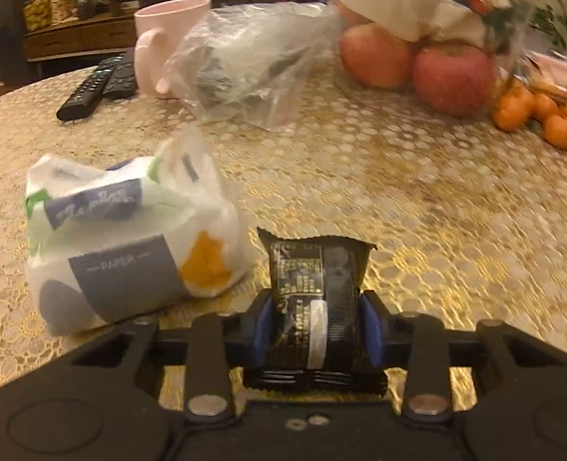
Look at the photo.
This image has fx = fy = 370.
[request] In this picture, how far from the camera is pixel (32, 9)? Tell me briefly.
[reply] The z-distance from the camera to pixel (32, 9) is 160.9 cm.
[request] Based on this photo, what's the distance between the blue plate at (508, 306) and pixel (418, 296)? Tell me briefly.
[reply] I'd need a view that shows the blue plate, and this one doesn't.
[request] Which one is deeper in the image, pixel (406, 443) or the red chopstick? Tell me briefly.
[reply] The camera can't see the red chopstick from here.
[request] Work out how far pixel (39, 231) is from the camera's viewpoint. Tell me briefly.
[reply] Pixel (39, 231) sits 14.2 cm from the camera.
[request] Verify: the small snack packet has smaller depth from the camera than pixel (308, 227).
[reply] yes
